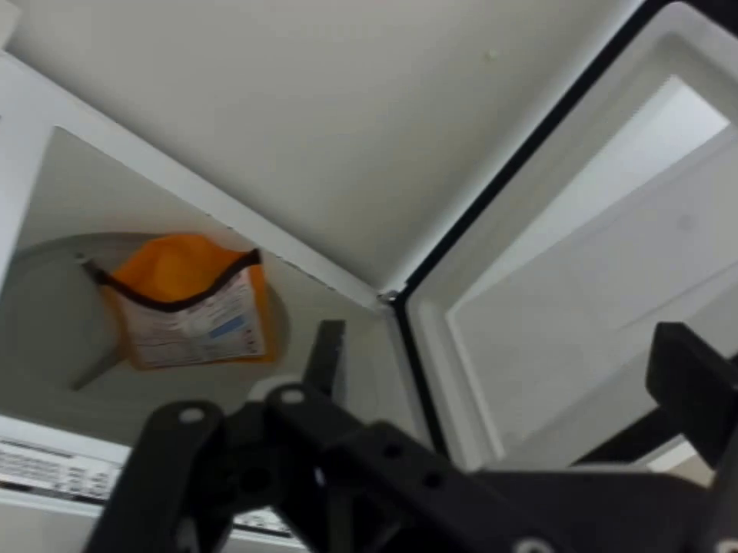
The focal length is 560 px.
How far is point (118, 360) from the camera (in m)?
0.505
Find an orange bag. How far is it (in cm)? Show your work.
Pixel: (187, 290)
Opposite edges: (108, 304), (266, 295)
Size in the image = √((266 − 108)² + (304 − 295)²) = 158 px
Real size ≈ 13.5 cm
Distance from the camera = focal length × real size ÷ size in the image = 560 × 13.5 ÷ 158 = 47.8 cm
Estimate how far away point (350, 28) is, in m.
0.421
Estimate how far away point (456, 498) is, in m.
0.079
